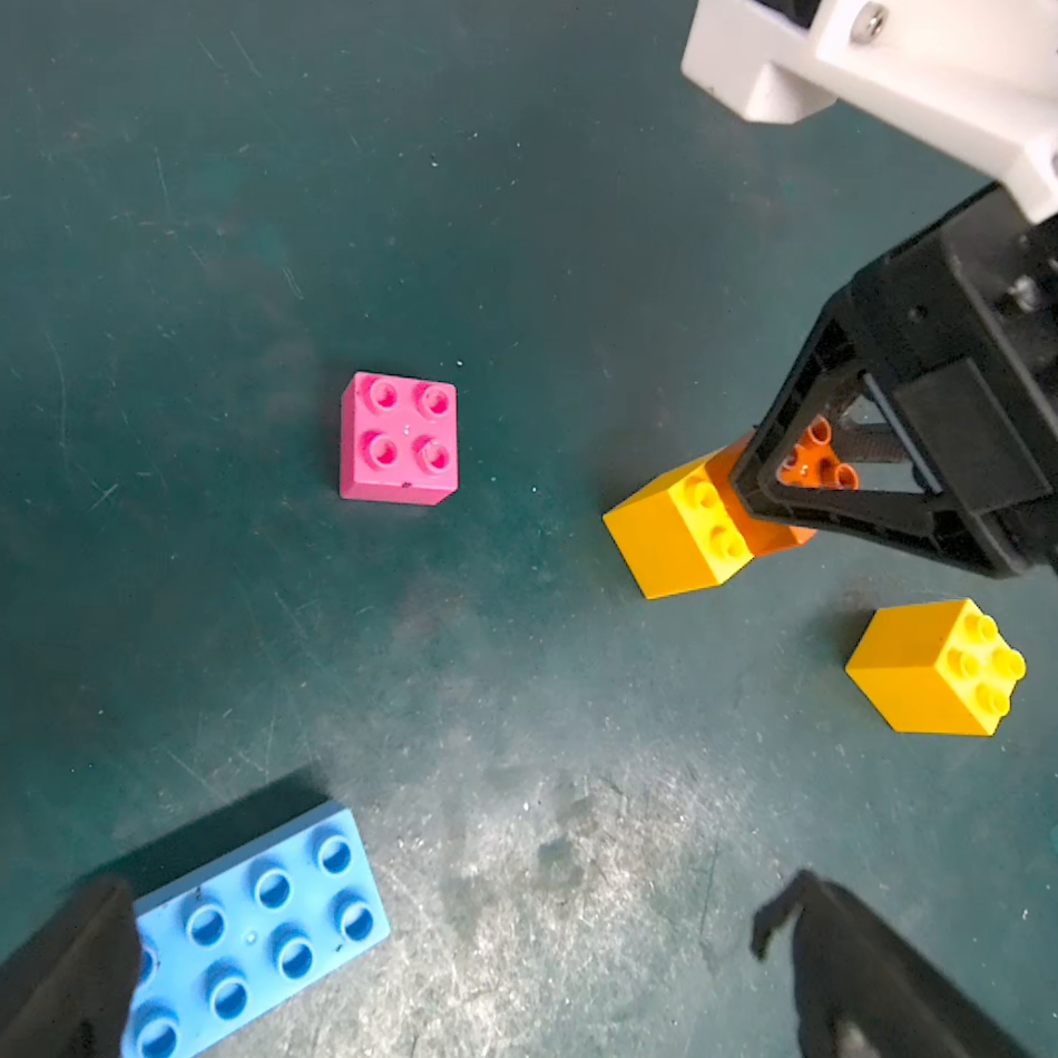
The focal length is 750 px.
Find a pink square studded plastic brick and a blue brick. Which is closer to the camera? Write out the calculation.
Pink square studded plastic brick: pixel (395, 417), depth ≈ 21.5 cm
Blue brick: pixel (262, 922), depth ≈ 17.5 cm
Depths: 17.5 < 21.5
Answer: blue brick
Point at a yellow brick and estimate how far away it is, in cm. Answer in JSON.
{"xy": [937, 672], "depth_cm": 24.9}
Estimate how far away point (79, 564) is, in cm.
19.4
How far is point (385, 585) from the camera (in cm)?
22.3
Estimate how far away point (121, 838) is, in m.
0.185
